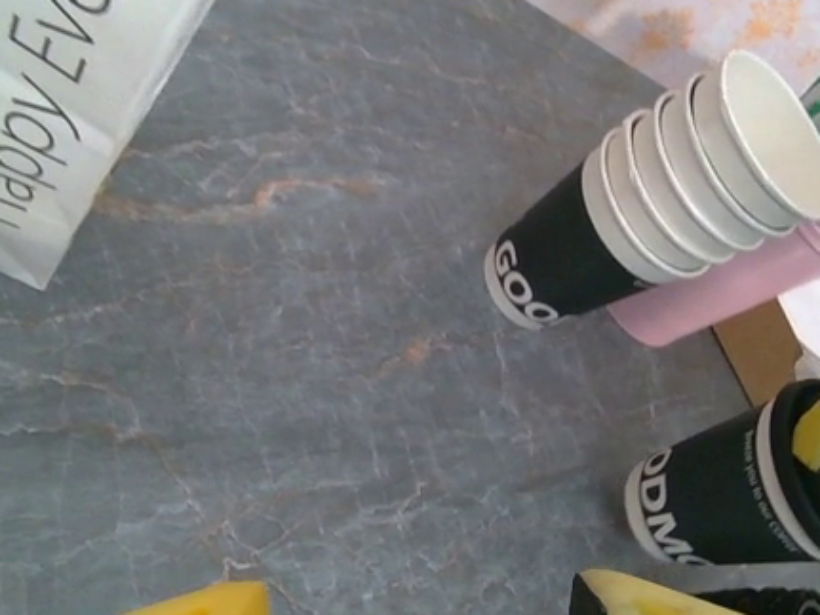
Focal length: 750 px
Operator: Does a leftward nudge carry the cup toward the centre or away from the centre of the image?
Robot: toward the centre
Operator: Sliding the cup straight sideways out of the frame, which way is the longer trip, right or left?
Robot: left
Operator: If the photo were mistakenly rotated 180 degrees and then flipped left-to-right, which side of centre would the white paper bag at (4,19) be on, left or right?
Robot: left
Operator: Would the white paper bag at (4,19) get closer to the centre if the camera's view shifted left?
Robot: yes
